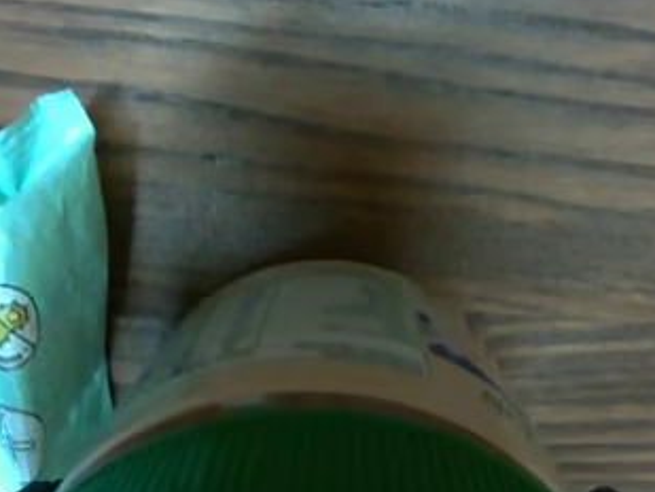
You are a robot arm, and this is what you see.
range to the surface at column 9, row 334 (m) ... 0.100
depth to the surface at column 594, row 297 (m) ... 0.125
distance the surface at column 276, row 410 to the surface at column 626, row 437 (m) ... 0.089
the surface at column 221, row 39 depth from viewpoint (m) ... 0.116
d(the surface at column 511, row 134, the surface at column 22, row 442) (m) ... 0.094
